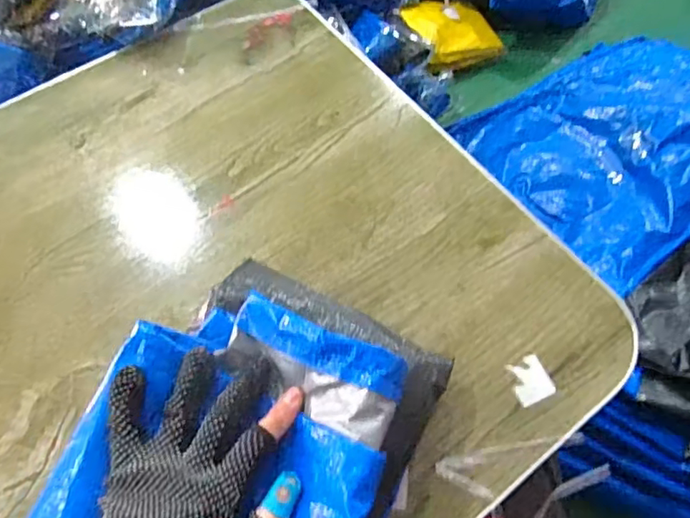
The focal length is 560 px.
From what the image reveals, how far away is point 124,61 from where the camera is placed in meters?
0.646

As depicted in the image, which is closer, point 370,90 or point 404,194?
point 404,194

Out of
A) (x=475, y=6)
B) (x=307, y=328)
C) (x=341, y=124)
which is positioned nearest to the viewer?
(x=307, y=328)

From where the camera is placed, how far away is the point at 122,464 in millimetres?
366

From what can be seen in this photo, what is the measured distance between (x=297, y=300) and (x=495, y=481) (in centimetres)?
19.7

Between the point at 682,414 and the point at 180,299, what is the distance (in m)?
0.624

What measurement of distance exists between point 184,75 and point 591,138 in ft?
2.392

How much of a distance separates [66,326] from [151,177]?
15.6 cm

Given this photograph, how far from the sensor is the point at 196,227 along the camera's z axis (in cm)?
53.2

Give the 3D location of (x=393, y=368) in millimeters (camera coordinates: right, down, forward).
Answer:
(32, 70, 371)

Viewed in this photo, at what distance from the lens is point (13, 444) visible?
0.458 m

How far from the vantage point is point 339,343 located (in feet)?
1.216

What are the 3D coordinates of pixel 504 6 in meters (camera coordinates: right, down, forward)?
(0.346, -0.547, 1.166)

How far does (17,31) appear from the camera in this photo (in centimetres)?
67.5

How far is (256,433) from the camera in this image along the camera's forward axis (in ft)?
1.216

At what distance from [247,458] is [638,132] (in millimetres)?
890

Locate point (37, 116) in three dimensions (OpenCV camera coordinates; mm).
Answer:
(-322, -152, 610)

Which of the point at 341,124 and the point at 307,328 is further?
the point at 341,124

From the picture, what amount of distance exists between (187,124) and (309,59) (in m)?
0.151

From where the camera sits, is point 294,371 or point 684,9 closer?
point 294,371

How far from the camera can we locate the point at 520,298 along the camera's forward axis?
0.475 metres

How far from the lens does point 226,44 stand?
0.640m

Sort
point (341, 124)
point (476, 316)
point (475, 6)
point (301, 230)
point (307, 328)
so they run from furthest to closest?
point (475, 6) > point (341, 124) > point (301, 230) > point (476, 316) > point (307, 328)
